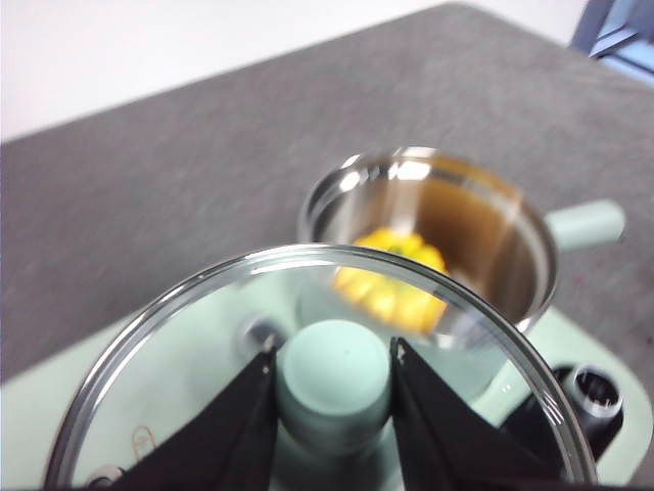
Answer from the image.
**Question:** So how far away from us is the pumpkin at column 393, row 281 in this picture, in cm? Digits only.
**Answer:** 19.2

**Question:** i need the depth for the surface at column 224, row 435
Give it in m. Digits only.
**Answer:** 0.080

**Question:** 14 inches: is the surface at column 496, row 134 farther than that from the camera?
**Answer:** yes

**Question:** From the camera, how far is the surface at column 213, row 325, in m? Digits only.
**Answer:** 0.179

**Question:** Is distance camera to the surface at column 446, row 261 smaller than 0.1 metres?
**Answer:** no

